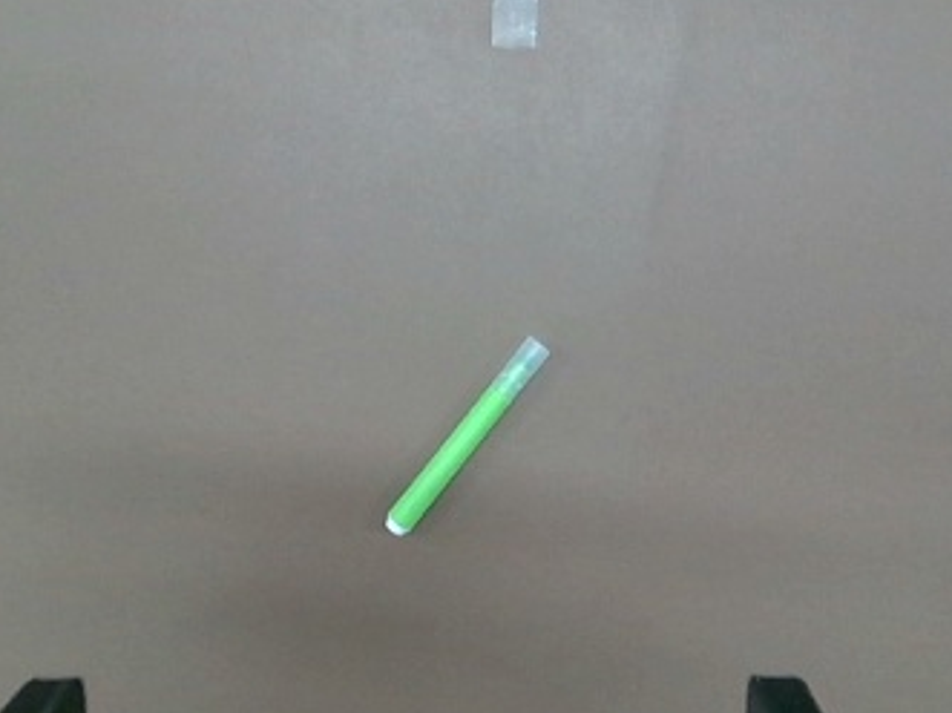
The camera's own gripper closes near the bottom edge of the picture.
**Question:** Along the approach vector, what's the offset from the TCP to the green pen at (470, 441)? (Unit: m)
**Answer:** About 0.445 m along the axis.

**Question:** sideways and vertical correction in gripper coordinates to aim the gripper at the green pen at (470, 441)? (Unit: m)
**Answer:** It's 0.001 m left and 0.066 m down.

